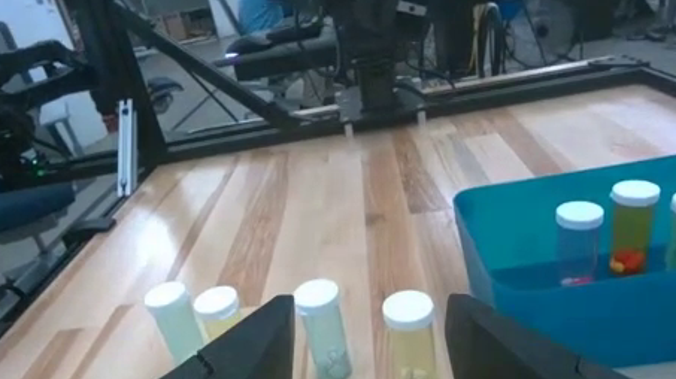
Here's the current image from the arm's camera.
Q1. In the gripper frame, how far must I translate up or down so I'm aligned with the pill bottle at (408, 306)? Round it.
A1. down: 3 inches

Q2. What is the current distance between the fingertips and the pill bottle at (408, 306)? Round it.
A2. about 6 inches

